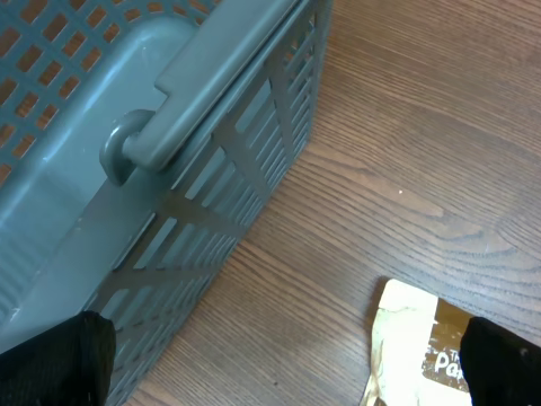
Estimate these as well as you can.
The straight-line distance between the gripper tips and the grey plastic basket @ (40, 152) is 38.5 centimeters.
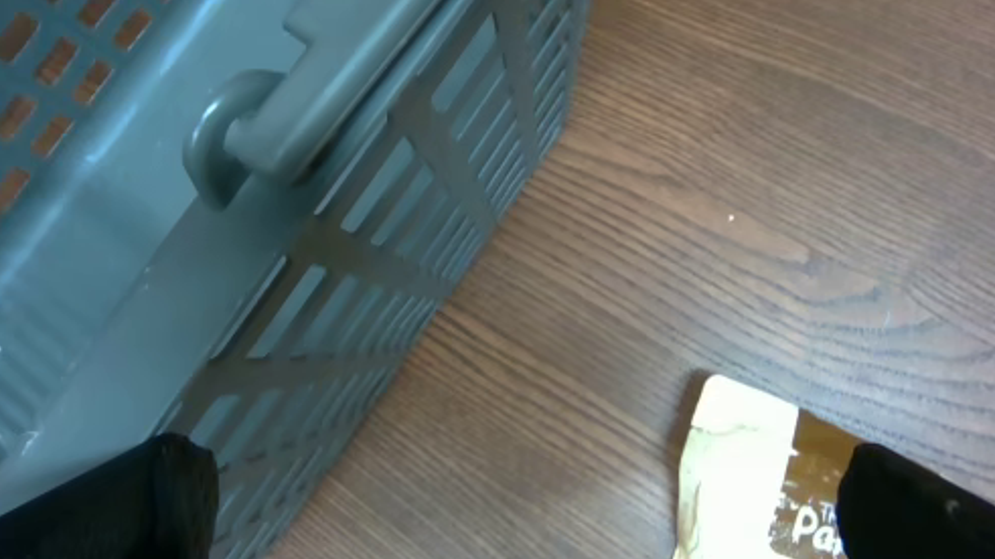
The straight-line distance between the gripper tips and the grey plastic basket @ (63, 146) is 38.6 centimeters.
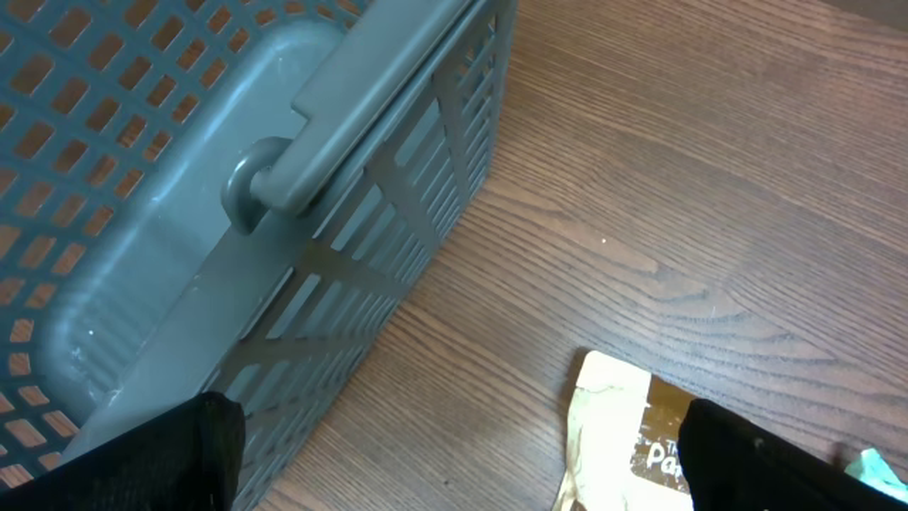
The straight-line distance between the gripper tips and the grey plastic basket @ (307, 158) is 6.8 centimeters.
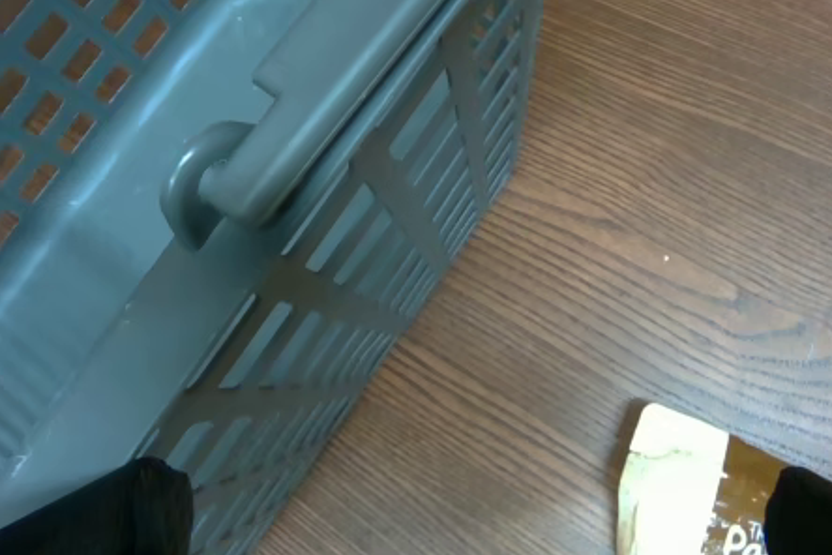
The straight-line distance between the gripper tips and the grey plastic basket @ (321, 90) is 7.4 centimeters.
